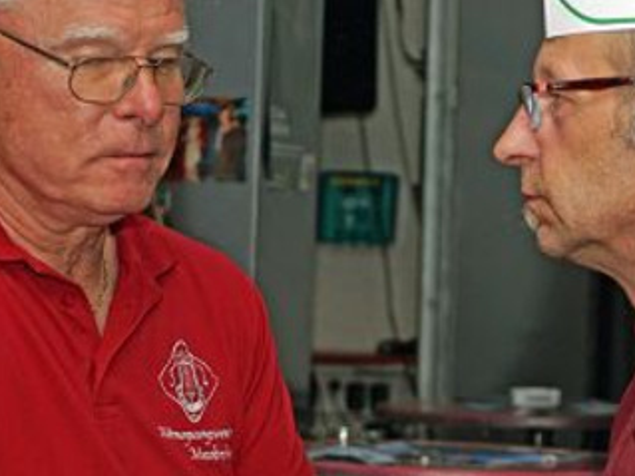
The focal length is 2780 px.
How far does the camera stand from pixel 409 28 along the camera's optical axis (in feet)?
35.8

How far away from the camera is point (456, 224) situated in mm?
9748

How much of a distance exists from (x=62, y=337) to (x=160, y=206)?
143 inches

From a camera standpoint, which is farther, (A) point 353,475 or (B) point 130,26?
(A) point 353,475

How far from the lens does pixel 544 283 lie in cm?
940

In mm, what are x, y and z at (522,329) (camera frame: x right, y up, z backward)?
(700, -313, -9496)

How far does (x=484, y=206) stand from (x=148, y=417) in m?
6.92

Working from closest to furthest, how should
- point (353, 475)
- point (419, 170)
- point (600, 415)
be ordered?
point (353, 475)
point (600, 415)
point (419, 170)

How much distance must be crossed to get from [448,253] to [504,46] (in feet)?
2.51

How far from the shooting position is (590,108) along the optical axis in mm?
2494

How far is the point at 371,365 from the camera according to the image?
10.6 m

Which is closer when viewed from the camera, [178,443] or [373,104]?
[178,443]

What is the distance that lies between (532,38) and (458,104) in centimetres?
44

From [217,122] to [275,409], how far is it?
364cm

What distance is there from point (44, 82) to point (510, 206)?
6825 mm

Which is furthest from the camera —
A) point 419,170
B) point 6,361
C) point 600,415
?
point 419,170

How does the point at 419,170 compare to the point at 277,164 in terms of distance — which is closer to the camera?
the point at 277,164

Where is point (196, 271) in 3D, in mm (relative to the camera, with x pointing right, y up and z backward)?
(-130, -36, -2976)

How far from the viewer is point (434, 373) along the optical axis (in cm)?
975

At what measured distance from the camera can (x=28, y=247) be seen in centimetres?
281

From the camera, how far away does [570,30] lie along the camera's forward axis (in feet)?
8.46

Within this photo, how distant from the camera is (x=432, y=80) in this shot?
9.69 metres

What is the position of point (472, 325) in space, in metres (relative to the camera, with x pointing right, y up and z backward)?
(0.54, -0.31, -9.69)
